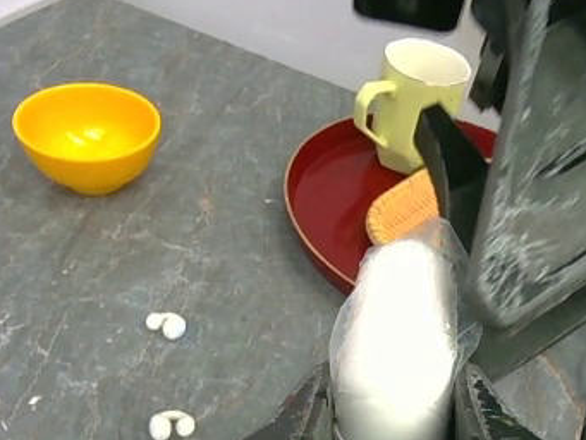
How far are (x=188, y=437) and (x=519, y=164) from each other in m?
0.36

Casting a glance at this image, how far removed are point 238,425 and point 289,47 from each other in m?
0.54

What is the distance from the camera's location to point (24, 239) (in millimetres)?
569

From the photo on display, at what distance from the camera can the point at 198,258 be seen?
0.57 m

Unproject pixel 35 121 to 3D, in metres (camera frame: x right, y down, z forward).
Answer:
(-0.209, -0.079, 0.609)

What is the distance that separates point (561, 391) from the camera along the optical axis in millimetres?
497

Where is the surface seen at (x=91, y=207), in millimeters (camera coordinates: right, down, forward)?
(-166, -9, 606)

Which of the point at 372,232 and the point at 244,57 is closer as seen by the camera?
the point at 372,232

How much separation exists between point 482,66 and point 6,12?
0.75m

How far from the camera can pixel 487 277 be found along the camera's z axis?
0.13 metres

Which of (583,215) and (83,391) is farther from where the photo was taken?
(83,391)

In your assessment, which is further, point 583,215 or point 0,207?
point 0,207

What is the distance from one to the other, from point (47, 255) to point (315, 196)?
0.760 feet

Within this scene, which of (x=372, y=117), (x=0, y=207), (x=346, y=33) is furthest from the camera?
(x=346, y=33)

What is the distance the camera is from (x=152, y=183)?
639mm

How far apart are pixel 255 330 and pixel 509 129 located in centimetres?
39.4

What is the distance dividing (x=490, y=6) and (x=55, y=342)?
0.39 m

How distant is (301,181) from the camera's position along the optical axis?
652 millimetres

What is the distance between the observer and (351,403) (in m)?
0.12

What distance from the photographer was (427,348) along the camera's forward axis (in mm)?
127

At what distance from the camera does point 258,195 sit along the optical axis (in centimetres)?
64.2

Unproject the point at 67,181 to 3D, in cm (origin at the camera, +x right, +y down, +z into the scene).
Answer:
(-17.9, -2.9, 58.8)

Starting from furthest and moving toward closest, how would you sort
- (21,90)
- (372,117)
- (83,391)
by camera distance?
1. (21,90)
2. (372,117)
3. (83,391)
